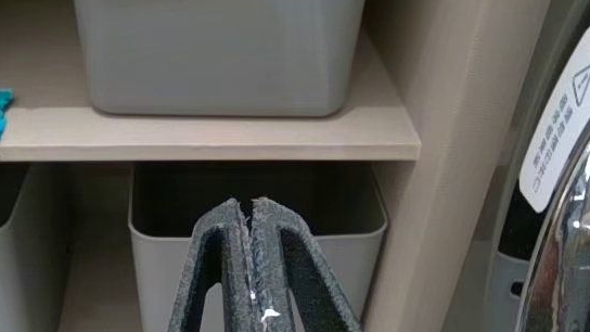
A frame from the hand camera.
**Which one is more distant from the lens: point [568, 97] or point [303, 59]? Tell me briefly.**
For point [568, 97] versus point [303, 59], the deeper object is point [303, 59].

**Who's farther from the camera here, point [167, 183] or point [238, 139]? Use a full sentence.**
From the camera's viewpoint, the farther of point [167, 183] and point [238, 139] is point [167, 183].

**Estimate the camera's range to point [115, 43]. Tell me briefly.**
Along the camera's viewing axis, point [115, 43] is 58.2 cm out.

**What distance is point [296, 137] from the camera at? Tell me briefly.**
Judging by eye, point [296, 137] is 62.6 cm from the camera.

